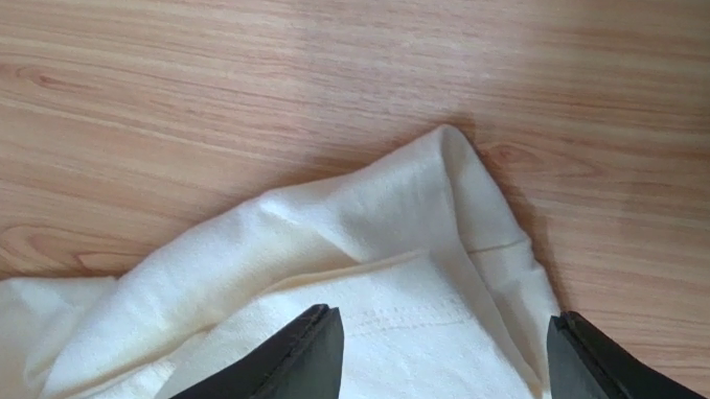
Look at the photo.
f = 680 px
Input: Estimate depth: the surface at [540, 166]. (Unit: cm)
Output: It's roughly 16.2 cm from the lens.
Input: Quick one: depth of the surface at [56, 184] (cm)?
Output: Close to 24.3 cm.
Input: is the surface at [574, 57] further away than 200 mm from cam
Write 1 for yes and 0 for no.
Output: 0
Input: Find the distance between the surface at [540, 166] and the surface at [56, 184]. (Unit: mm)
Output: That's roughly 166 mm.
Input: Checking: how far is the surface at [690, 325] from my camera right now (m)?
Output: That's 0.163 m.
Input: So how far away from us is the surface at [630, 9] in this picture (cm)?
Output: I'd estimate 13.7 cm.
